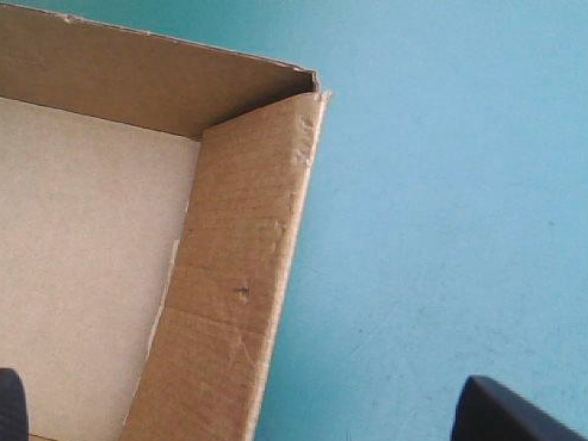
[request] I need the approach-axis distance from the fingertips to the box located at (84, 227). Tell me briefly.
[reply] Approximately 20.5 centimeters.
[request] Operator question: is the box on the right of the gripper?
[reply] No
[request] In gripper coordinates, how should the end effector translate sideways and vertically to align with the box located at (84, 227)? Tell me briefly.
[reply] You'd move 8.5 centimeters to the left and 2.5 centimeters down.
